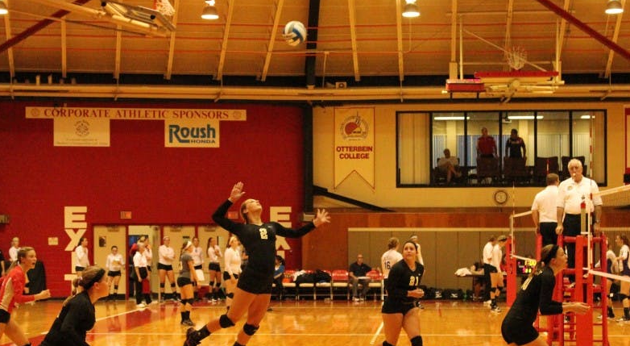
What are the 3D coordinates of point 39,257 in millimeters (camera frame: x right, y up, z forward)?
(-9170, -2810, 27829)

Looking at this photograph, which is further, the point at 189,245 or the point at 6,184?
the point at 6,184

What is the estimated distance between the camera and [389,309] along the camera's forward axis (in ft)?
36.7

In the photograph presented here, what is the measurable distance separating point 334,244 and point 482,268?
4800mm

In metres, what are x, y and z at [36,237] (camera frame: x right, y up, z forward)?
(-9.22, -2.13, 27.75)

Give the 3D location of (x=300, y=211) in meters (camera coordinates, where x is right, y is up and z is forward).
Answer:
(-0.50, -1.30, 28.45)

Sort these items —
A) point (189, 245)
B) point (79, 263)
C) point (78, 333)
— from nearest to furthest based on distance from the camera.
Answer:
point (78, 333) < point (189, 245) < point (79, 263)

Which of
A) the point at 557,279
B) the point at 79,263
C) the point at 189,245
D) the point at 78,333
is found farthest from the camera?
the point at 79,263

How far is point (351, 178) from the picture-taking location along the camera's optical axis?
94.1ft

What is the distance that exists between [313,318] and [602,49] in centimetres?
1333

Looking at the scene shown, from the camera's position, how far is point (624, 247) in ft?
67.8

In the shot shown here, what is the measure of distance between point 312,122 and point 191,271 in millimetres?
10636

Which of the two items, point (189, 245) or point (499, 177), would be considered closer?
point (189, 245)

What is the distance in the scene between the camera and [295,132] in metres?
28.6

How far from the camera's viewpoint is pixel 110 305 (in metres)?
25.7

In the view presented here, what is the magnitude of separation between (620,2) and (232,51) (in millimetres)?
11519

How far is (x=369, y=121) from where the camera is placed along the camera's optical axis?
1133 inches

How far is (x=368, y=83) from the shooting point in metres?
28.5

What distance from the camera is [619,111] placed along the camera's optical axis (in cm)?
2852

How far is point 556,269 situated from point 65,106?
73.8 feet

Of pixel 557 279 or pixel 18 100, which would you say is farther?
pixel 18 100

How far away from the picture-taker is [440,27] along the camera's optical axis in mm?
26511

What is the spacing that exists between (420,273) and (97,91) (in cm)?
1852
